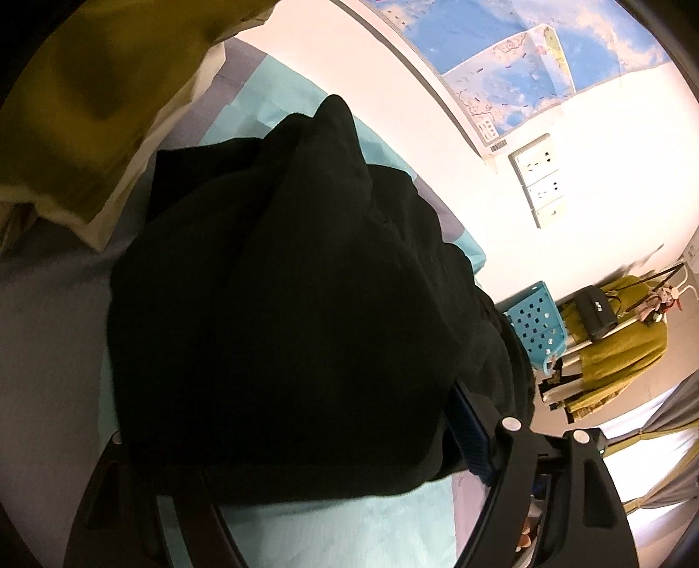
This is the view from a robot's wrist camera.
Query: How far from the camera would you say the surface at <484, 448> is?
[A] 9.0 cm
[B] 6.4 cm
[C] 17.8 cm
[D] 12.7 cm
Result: [B] 6.4 cm
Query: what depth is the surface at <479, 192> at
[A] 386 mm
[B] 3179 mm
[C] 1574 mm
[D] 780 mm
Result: [A] 386 mm
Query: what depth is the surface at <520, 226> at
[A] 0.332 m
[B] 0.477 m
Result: [B] 0.477 m
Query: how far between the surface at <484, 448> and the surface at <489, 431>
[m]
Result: 0.007 m
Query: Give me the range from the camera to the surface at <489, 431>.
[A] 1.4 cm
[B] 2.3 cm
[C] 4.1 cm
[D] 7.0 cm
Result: [D] 7.0 cm
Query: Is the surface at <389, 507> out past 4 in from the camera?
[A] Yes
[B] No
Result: [A] Yes
